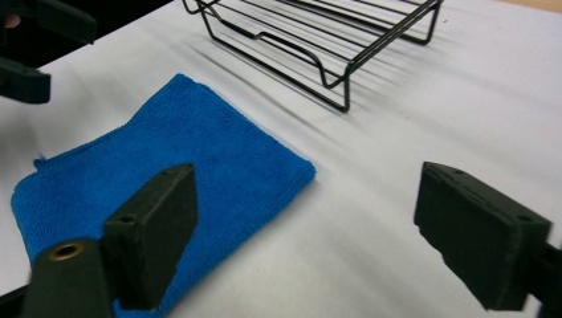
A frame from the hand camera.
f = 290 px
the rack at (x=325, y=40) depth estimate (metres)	0.283
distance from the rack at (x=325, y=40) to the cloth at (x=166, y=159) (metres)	0.187
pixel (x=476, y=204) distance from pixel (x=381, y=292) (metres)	0.090
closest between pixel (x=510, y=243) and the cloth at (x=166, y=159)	pixel (x=510, y=243)
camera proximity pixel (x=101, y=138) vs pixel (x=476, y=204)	pixel (x=476, y=204)
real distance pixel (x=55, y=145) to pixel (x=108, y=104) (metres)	0.059
